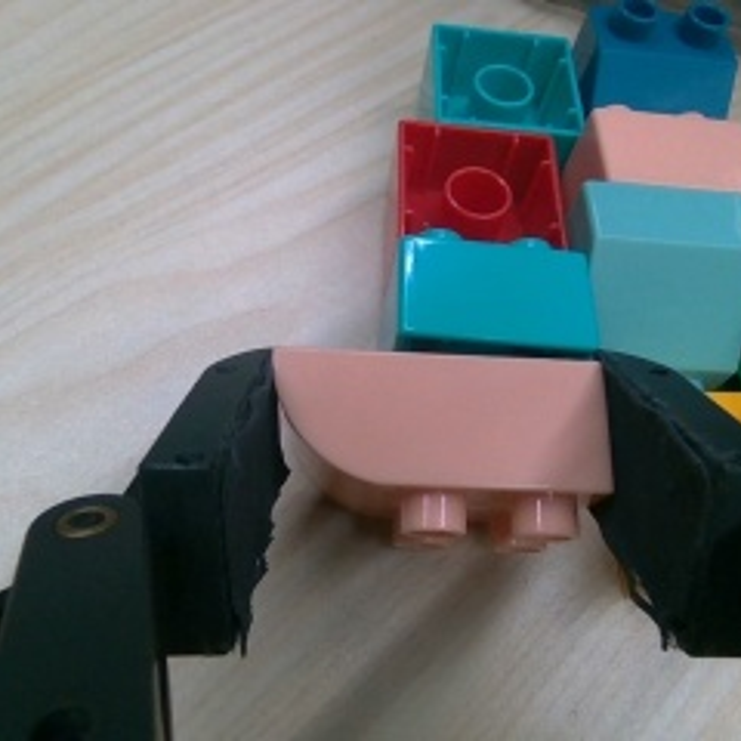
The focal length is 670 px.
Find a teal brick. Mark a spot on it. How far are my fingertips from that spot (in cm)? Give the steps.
Where the fingertips would meet: at (436, 415), depth: about 11.4 cm
Teal brick: at (492, 291), depth: about 9.5 cm
Ahead = object depth - fingertip depth = 9.5 - 11.4 = -1.9 cm
Right of the fingertips: about 0.6 cm
Down from the fingertips: about -1.9 cm
Total distance = sqrt(ahead^2 + right^2 + down^2) = sqrt((-1.9)^2 + 0.6^2 + (-1.9)^2) = 2.8 cm
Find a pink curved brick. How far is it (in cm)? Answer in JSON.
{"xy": [443, 424], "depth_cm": 8.5}
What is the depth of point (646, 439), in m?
0.078
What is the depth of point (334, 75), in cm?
17.3
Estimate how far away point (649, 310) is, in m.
0.118
